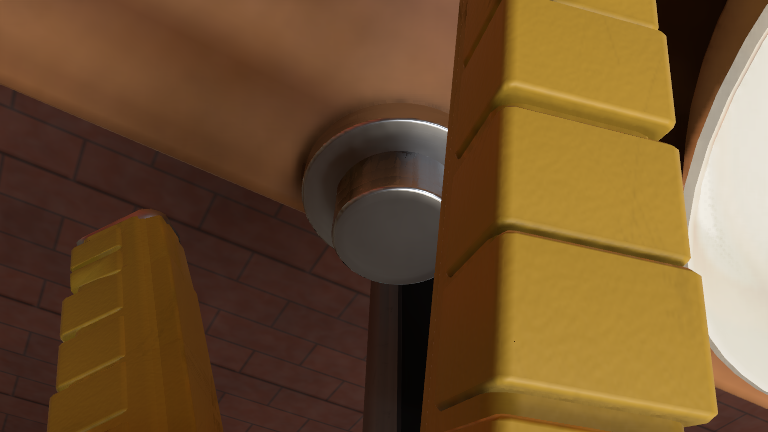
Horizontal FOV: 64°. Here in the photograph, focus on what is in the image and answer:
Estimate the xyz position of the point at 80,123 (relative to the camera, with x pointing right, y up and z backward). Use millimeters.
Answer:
(-651, 199, -1309)

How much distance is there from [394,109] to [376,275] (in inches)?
1.83

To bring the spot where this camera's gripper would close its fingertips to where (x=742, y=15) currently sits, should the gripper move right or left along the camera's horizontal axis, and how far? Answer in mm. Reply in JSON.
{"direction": "right", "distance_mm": 52}

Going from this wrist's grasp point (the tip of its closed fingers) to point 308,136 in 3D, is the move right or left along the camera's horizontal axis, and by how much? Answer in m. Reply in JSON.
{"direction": "left", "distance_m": 0.027}

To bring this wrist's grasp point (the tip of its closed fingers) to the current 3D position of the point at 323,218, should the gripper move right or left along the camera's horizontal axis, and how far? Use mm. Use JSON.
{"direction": "left", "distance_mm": 24}

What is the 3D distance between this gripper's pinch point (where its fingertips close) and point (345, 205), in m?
0.02

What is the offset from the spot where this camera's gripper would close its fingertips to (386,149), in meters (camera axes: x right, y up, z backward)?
(-0.005, 0.008, -0.022)

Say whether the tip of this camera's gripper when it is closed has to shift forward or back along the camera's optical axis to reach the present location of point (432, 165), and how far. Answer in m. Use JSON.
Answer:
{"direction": "forward", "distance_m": 0.021}

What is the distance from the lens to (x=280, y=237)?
1514 millimetres

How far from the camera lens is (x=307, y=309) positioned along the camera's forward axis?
66.56 inches

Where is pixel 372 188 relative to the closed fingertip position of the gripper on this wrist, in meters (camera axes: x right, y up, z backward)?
(-0.009, -0.003, -0.012)

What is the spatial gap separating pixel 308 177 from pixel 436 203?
0.126 feet

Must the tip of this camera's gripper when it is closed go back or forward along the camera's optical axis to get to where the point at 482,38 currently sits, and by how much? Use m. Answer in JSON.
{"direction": "back", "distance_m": 0.077}

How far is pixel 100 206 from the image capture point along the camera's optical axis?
146.2cm

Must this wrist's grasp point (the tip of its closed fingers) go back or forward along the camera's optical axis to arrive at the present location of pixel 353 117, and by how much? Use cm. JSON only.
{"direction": "forward", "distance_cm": 2.2}

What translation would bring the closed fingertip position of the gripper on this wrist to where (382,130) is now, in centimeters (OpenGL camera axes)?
(-0.6, 1.2, -1.8)

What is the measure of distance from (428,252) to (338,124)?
0.04 meters

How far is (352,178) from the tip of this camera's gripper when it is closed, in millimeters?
26

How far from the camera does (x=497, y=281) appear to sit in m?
0.04

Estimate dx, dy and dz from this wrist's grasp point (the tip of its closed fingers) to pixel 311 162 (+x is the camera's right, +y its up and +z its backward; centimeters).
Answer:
(-2.6, 0.5, -2.6)
